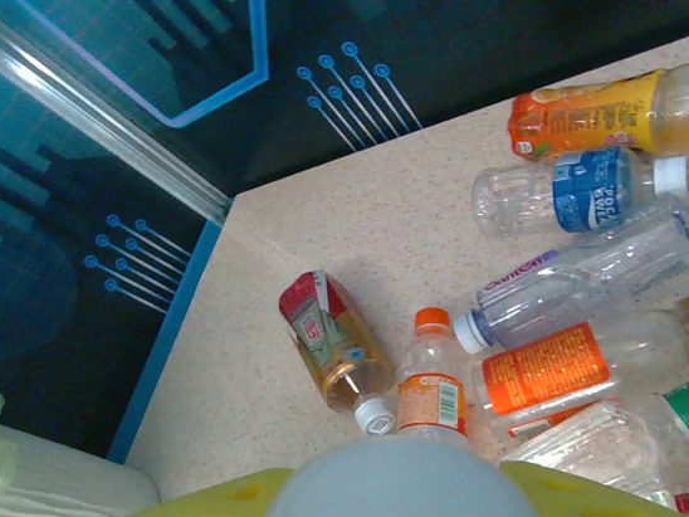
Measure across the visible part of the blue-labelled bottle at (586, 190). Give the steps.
Physical size ~ 15.9 cm
Edge pixels: (472, 209), (687, 174)
Size in the image = sqrt((687 - 472)**2 + (209 - 174)**2) = 218 px
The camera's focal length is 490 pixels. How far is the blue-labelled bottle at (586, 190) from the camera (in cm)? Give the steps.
Depth = focal length * physical size / size in the image = 490 * 15.9 / 218 = 35.7 cm
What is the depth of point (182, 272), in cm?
83.5
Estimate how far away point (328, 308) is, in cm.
46.0
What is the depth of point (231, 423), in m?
0.561
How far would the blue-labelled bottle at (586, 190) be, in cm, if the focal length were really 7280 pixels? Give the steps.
Depth = focal length * physical size / size in the image = 7280 * 15.9 / 218 = 531.0 cm
